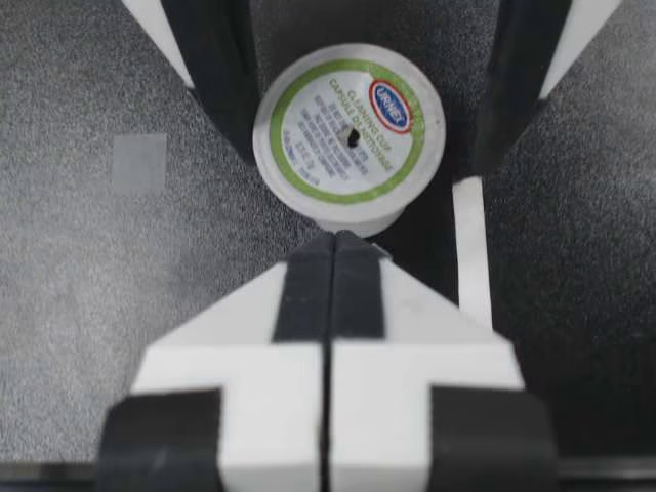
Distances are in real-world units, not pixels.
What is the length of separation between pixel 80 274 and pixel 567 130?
0.164 meters

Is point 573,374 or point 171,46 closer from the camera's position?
point 171,46

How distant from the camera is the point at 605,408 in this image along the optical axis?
0.189 metres

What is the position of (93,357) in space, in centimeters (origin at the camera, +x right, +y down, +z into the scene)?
(-7.3, 3.2, 20.7)

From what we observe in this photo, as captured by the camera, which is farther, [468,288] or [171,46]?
[468,288]

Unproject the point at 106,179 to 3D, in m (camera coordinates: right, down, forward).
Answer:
(-0.074, -0.025, 0.220)

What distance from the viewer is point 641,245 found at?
0.199 m

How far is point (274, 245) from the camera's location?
21.0cm

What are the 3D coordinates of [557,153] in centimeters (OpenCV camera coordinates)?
(7.4, -3.3, 20.8)

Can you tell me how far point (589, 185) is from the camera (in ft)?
0.670

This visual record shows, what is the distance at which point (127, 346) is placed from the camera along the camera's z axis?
0.207 metres

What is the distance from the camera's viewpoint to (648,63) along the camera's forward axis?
0.695ft

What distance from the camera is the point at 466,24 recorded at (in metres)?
0.221

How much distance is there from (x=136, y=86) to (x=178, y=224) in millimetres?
53

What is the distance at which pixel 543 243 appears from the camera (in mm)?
202

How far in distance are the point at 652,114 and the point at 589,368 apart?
84 mm

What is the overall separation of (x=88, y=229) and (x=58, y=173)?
23 millimetres

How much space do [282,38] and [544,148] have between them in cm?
9.6

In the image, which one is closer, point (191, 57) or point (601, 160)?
point (191, 57)

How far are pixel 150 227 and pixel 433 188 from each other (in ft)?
0.305

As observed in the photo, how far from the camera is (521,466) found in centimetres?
6.1
